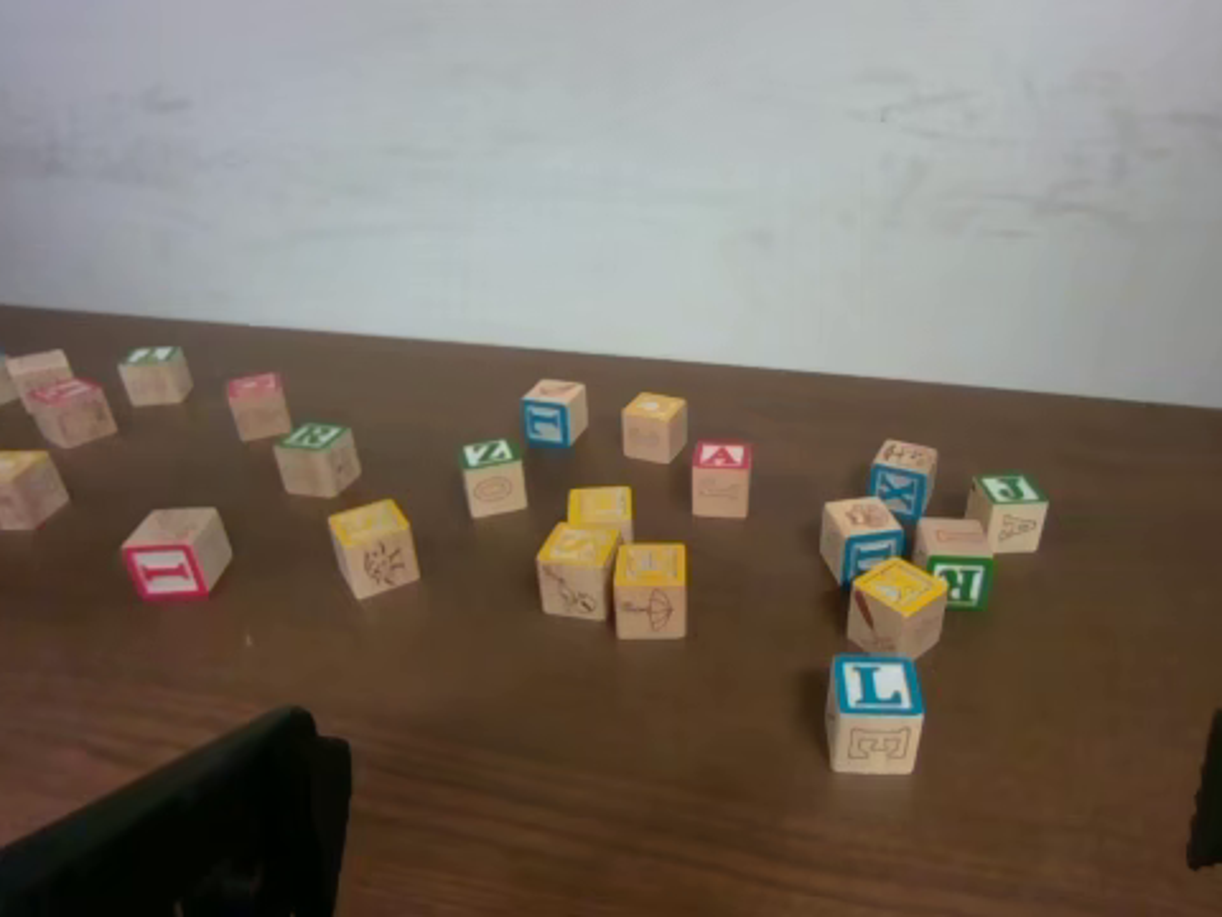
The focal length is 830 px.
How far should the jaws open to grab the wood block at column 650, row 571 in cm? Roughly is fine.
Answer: It measures about 3 cm.
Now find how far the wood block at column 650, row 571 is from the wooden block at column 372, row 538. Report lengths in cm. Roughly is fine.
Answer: Roughly 13 cm in a straight line.
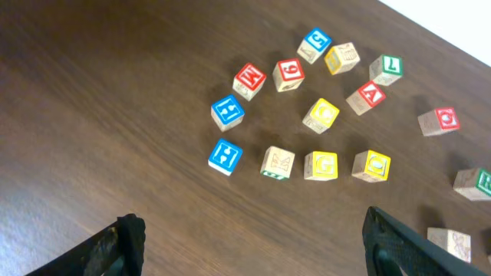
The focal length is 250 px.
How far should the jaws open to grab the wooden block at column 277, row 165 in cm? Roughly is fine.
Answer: It measures about 3 cm.
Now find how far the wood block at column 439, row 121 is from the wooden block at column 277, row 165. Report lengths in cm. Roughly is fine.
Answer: Roughly 24 cm in a straight line.
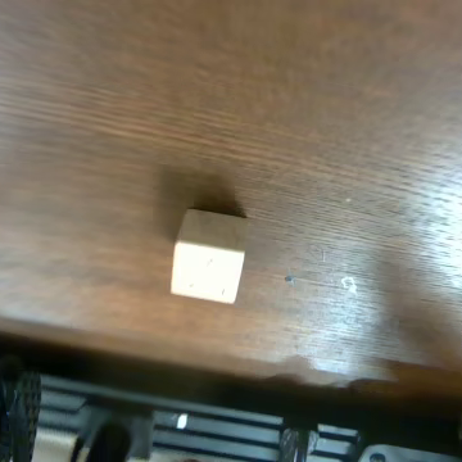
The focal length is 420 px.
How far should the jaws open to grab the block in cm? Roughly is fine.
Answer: It measures about 3 cm.
